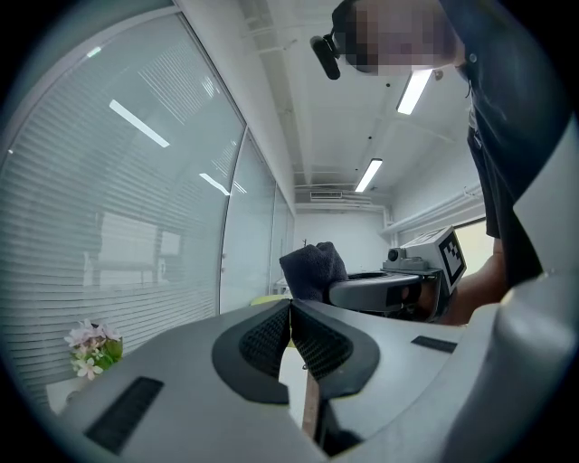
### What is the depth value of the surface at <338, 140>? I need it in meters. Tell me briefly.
Roughly 2.15 m from the viewpoint.

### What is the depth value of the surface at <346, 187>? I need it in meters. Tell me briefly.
Roughly 3.34 m from the viewpoint.

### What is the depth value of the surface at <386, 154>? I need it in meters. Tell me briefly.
Roughly 2.07 m from the viewpoint.

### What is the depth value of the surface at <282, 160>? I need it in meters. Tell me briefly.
Roughly 2.24 m from the viewpoint.

